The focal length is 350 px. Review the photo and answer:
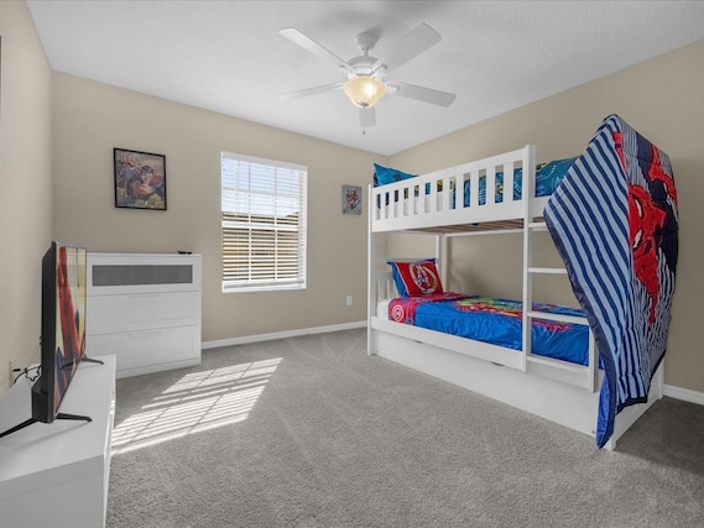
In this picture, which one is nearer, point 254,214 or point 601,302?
point 601,302

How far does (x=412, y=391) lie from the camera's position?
2.47 metres

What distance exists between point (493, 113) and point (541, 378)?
2.65 m

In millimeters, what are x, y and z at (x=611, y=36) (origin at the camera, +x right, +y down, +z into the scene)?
(1726, -1509, 2234)

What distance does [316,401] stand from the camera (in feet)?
7.62

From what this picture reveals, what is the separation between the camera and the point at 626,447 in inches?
68.1

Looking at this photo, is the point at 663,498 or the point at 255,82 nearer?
the point at 663,498

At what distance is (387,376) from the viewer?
9.09 ft

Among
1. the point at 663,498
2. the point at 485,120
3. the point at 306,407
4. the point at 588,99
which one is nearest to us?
the point at 663,498

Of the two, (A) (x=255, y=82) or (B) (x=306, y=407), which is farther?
(A) (x=255, y=82)

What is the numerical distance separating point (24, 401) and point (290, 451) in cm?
109

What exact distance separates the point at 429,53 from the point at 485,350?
2.14 meters

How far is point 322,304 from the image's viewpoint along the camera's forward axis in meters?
4.36

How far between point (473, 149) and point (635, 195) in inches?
88.1

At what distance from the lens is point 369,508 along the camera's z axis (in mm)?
1339

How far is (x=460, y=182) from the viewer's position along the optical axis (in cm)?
251

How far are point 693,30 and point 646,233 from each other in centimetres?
153

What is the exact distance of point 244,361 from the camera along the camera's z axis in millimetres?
3177

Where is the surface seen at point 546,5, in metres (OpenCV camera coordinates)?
(1.14, -1.52, 1.99)

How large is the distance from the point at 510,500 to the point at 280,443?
1102mm

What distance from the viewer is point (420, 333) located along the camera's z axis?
2781 mm

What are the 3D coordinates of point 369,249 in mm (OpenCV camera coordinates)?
(177, -145, 3388)

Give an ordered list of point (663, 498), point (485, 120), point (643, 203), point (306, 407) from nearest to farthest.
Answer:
point (663, 498)
point (643, 203)
point (306, 407)
point (485, 120)
